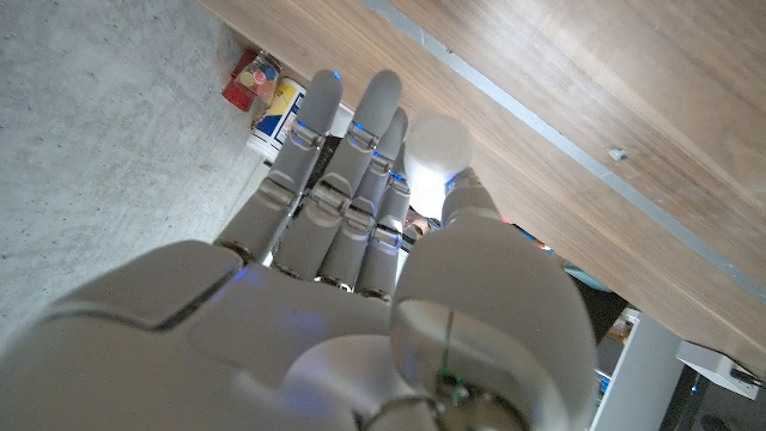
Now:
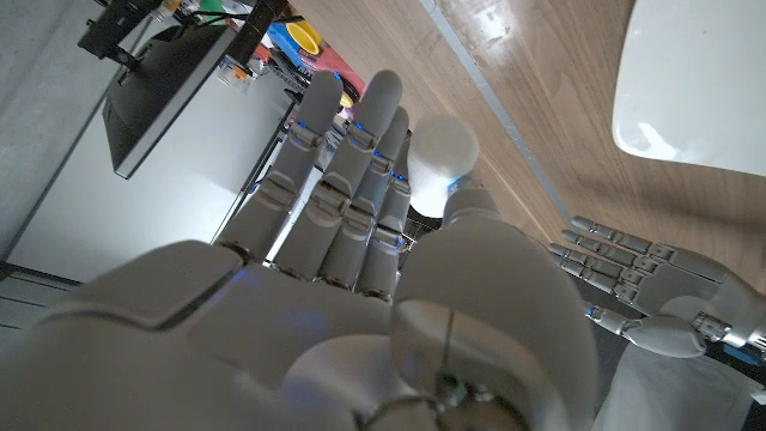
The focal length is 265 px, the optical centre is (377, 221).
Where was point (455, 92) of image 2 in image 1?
[625, 228]
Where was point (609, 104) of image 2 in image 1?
out of view
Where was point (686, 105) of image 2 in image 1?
out of view
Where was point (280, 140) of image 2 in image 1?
hidden
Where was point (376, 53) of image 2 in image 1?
[517, 194]
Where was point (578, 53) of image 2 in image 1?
out of view
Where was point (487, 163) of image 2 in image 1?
[673, 287]
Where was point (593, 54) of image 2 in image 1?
out of view
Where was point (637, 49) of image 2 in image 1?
out of view
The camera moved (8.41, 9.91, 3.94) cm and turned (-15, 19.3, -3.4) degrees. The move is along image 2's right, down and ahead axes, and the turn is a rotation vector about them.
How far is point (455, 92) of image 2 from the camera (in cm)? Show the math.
Match in image 1: (625, 228)
Lens distortion: small, but non-square pixels can throw off triangulation
Depth by eye ≈ 40.3 cm
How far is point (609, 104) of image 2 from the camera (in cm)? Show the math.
Match in image 1: out of view, so can't triangulate
Depth by eye ≈ 27.5 cm
